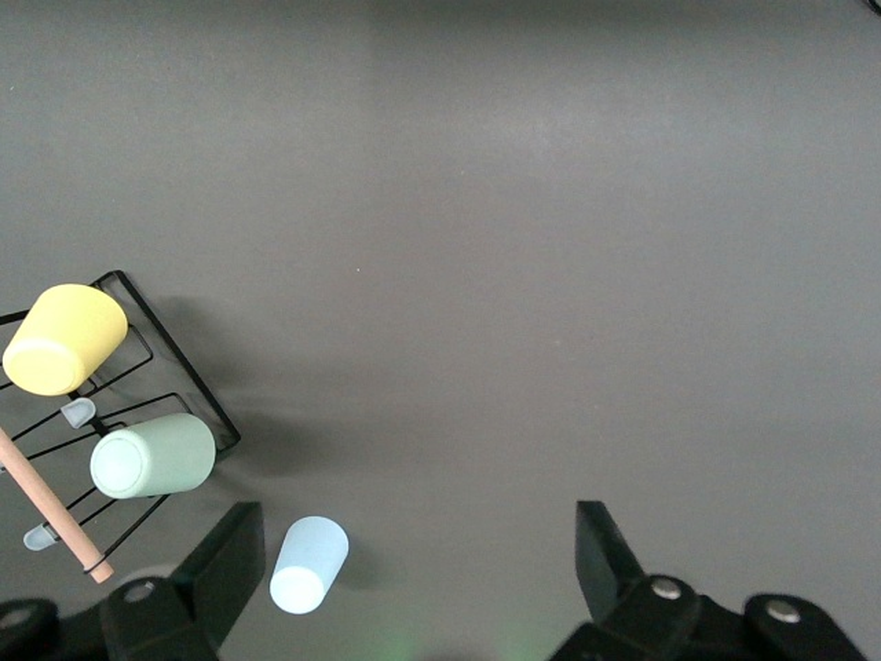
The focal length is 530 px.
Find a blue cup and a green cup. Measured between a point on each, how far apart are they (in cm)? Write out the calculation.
Blue cup: pixel (310, 565), depth ≈ 55.8 cm
Green cup: pixel (153, 456), depth ≈ 44.6 cm
Offset in the image plane ≈ 17.5 cm
Depth offset = 55.8 − 44.6 = 11.2 cm
Distance = √(offset in the image plane² + depth offset²) = √(17.5² + 11.2²) = 20.8 cm
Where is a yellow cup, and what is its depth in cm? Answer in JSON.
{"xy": [64, 339], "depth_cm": 43.0}
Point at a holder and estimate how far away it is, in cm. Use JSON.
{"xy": [175, 376], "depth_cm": 59.1}
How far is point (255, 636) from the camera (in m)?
0.669
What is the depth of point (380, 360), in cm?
58.3
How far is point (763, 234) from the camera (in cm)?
54.6
